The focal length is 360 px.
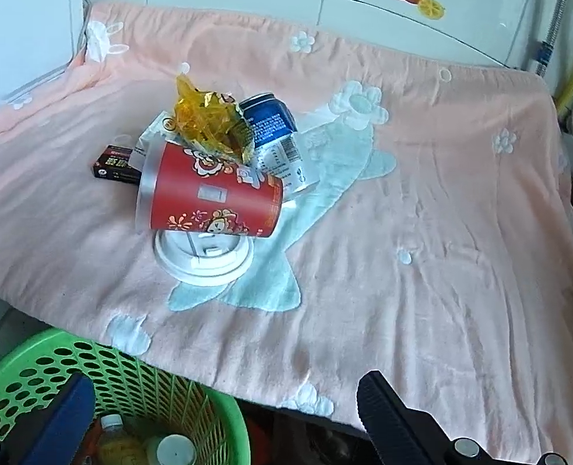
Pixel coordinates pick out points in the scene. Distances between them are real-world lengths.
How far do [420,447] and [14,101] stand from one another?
24.81 inches

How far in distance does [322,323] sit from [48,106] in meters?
0.525

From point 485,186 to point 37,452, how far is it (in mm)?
620

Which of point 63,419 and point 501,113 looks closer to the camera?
point 63,419

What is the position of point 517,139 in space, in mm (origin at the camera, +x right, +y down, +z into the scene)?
(382, -161, 486)

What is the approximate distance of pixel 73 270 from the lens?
0.888ft

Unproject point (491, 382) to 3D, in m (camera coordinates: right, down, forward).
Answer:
(0.210, 0.136, 0.290)

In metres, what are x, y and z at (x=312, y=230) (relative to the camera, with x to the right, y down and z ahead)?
(0.028, -0.002, 0.385)

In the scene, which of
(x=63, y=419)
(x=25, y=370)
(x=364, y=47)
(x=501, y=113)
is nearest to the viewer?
(x=63, y=419)

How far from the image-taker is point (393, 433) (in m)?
0.083

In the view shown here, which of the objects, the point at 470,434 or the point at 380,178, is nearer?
the point at 470,434

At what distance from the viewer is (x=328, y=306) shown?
31.5 cm

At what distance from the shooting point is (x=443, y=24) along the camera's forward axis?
1.601 feet

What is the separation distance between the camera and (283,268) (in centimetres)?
33.4

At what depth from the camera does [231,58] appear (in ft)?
1.880

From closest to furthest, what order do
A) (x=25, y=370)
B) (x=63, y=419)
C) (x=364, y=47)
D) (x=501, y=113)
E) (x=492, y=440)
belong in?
(x=63, y=419) < (x=492, y=440) < (x=25, y=370) < (x=501, y=113) < (x=364, y=47)

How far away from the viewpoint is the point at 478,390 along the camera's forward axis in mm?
280

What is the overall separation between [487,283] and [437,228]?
0.099m

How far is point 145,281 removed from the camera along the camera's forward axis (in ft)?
0.935

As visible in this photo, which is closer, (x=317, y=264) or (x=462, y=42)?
(x=317, y=264)

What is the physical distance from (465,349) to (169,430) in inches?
15.54

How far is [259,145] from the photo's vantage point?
0.356 metres

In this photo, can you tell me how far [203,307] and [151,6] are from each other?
594 millimetres
